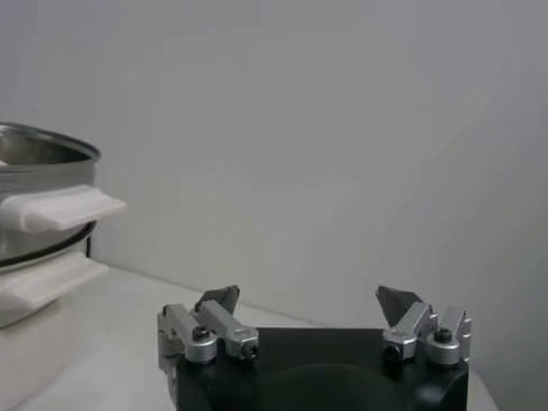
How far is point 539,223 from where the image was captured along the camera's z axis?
0.460m

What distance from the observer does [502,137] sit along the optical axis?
1.493ft

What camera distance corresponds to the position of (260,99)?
0.526 m

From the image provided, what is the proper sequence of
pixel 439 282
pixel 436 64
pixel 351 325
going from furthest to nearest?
pixel 351 325, pixel 439 282, pixel 436 64

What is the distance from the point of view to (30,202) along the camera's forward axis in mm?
264

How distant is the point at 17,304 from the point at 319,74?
0.421 metres

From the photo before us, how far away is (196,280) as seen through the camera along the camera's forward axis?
0.599 meters

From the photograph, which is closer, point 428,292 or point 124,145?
point 428,292

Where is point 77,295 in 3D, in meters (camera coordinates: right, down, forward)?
(-0.274, 0.125, 0.521)

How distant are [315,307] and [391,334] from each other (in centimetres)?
41.8

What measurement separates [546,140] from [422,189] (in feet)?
0.529

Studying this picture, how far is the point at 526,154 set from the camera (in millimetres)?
451

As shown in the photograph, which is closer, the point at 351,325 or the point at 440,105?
the point at 440,105

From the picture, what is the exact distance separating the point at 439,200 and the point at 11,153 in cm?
53.9

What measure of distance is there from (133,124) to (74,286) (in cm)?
34.3

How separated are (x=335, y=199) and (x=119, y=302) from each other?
33.8cm

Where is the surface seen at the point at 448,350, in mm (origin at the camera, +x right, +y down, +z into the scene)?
(70, 58, 143)

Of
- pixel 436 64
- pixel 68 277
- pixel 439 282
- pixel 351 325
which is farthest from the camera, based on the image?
pixel 351 325

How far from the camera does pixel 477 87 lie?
0.454 metres

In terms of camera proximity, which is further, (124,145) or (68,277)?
(124,145)

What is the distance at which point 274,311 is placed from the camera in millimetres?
577

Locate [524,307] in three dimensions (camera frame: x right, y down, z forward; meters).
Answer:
(0.345, 0.141, 0.483)

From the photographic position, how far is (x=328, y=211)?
20.74 inches
